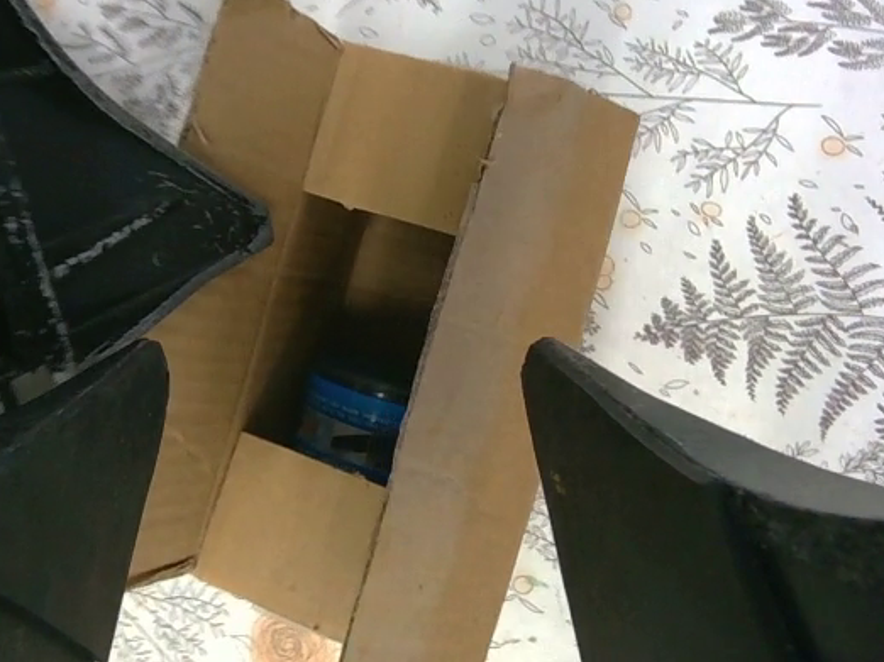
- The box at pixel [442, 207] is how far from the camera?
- 22.2 cm
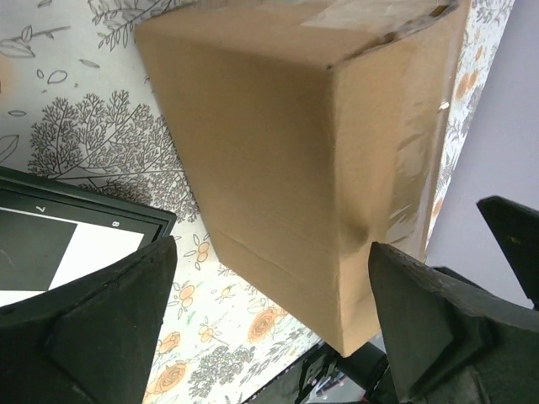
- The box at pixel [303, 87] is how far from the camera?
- 10.9 cm
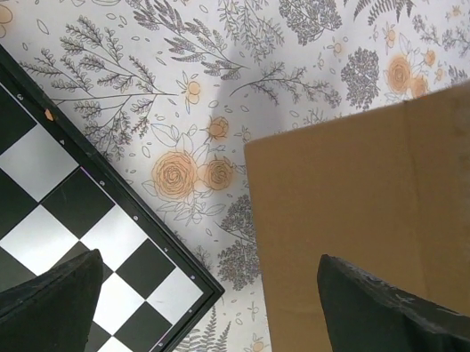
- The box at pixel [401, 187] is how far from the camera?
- 20.8 cm
